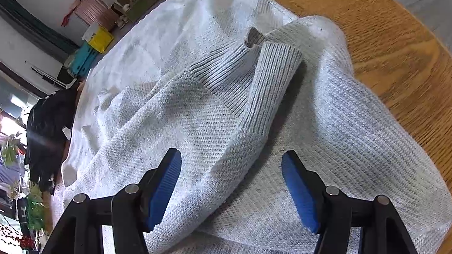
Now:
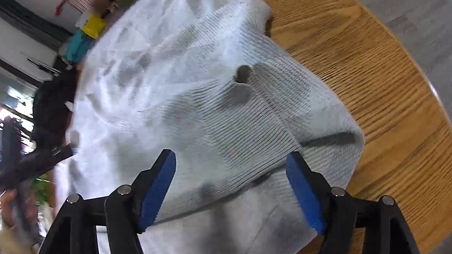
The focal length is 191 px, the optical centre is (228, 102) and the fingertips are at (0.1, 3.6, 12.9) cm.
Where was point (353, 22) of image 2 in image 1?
[436, 62]
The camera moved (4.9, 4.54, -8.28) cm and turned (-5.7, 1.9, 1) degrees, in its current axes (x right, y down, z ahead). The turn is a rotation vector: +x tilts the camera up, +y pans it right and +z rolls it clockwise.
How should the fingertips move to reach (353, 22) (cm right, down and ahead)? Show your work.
Match in image 1: (436, 62)
Lens distortion: too large to triangulate
Depth by eye: about 18.1 cm
Right of the camera: about 15.2 cm
Down from the camera: about -9.8 cm
From the fingertips = (right, down, depth) - fingertips = (15.2, -9.8, 18.1) - (0.1, 3.6, 12.9) = (15.1, -13.4, 5.2) cm
Between the fingers? no
